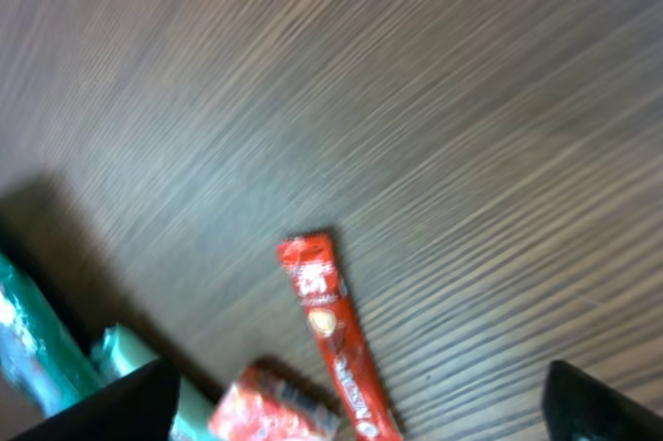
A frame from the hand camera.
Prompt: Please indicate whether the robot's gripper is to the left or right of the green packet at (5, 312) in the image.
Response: Right.

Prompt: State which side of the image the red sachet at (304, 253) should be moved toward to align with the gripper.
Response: Right.

